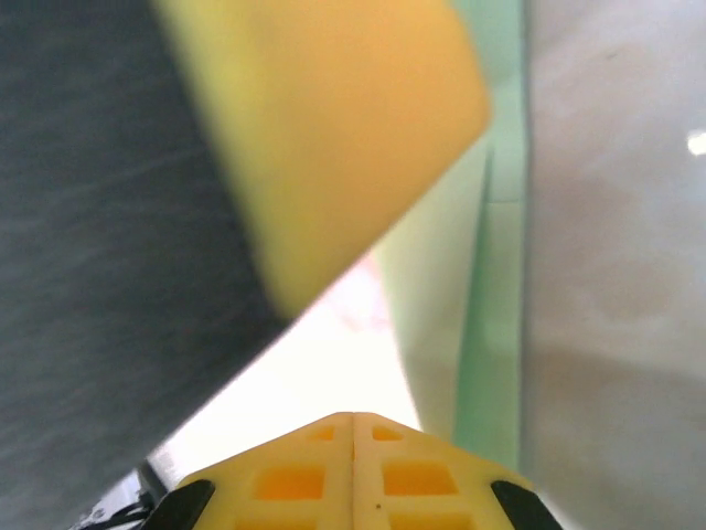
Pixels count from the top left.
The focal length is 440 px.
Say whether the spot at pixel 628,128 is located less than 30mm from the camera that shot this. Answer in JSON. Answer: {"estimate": false}
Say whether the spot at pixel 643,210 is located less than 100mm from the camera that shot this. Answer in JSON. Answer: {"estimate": true}
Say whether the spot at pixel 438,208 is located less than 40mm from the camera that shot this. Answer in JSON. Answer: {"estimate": false}
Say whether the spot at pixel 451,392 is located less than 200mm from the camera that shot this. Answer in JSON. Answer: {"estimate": true}
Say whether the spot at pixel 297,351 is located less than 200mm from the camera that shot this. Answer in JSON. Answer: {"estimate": true}
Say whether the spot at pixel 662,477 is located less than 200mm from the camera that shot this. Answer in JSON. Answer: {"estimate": true}
